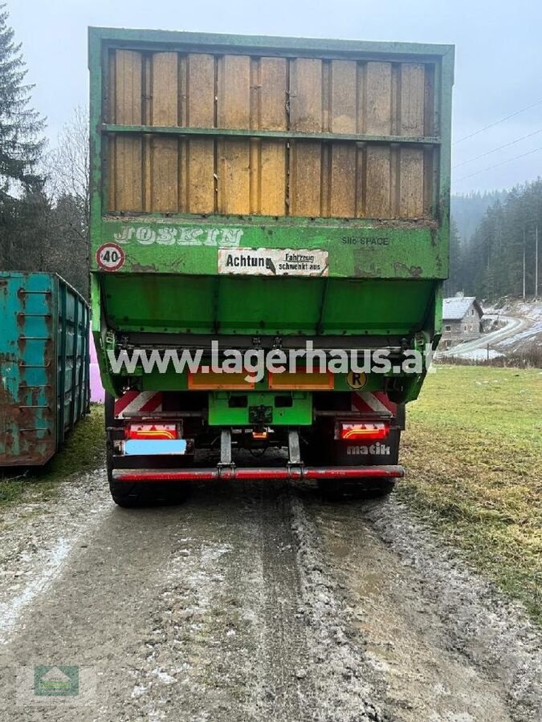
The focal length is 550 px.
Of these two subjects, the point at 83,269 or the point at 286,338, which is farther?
the point at 83,269

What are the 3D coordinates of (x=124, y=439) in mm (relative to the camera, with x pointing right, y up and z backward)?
(-1297, -695, -4855)

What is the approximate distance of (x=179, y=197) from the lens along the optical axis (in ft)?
14.3

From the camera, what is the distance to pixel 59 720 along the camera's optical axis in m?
2.28

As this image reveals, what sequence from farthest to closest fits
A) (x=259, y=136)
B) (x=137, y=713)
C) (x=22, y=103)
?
1. (x=22, y=103)
2. (x=259, y=136)
3. (x=137, y=713)

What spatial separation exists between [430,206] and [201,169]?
6.22ft

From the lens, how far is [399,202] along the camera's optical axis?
4.51 meters

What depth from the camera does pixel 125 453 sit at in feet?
15.7

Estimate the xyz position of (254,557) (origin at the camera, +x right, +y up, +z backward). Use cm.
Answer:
(-12, -145, -404)

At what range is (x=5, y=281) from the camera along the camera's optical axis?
6.11 meters

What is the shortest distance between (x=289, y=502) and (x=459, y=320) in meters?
72.0

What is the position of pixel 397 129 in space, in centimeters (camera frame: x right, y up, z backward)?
(104, 190, -449)

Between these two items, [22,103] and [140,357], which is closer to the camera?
[140,357]

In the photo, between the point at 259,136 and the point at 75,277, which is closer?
the point at 259,136

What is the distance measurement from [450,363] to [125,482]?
38241mm

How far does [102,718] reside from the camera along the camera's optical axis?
7.49ft

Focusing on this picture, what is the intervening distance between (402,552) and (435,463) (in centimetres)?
309

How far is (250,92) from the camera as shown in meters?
4.39

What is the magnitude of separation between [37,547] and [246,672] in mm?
2407

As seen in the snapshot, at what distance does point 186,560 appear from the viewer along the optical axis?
3.96 meters

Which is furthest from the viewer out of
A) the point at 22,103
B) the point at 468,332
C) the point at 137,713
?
the point at 468,332

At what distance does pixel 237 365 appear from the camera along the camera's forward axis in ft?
15.6

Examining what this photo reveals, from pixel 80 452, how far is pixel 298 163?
5.57m
